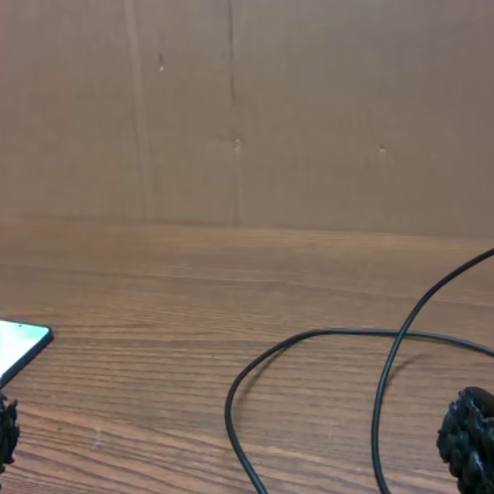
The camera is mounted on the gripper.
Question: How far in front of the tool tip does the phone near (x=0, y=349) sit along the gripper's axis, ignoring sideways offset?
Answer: 25.5 centimetres

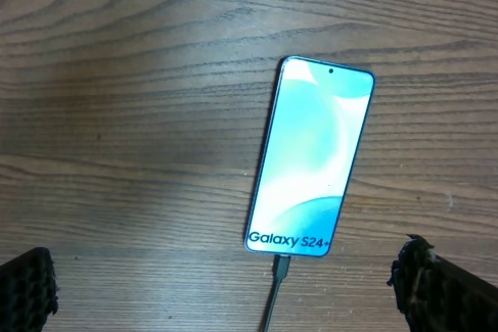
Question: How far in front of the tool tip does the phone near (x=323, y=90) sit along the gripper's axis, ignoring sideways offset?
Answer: 17.0 centimetres

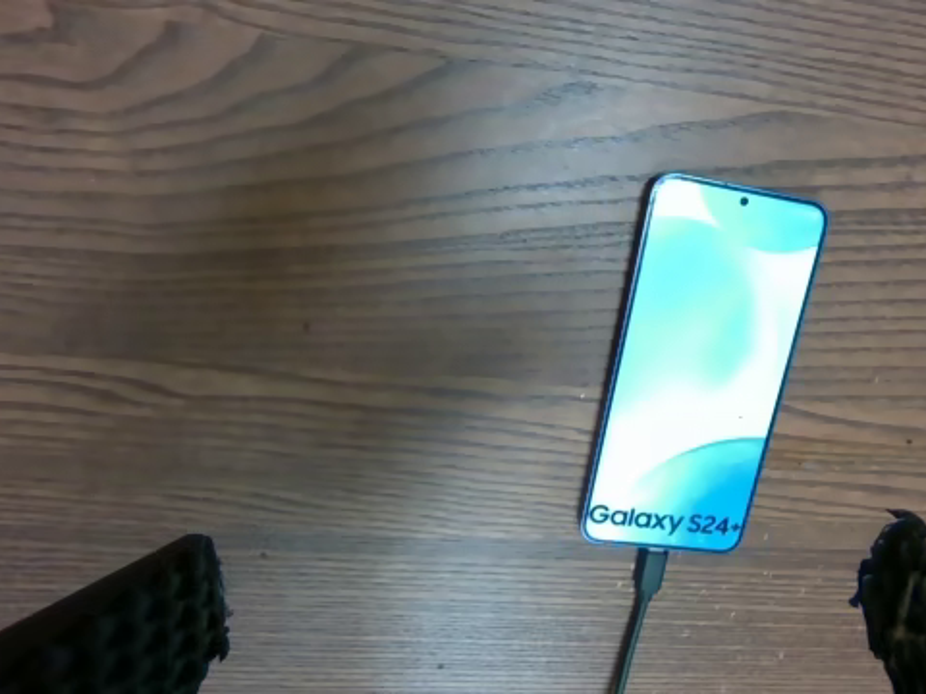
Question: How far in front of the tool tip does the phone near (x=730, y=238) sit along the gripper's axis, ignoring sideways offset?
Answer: 17.0 centimetres

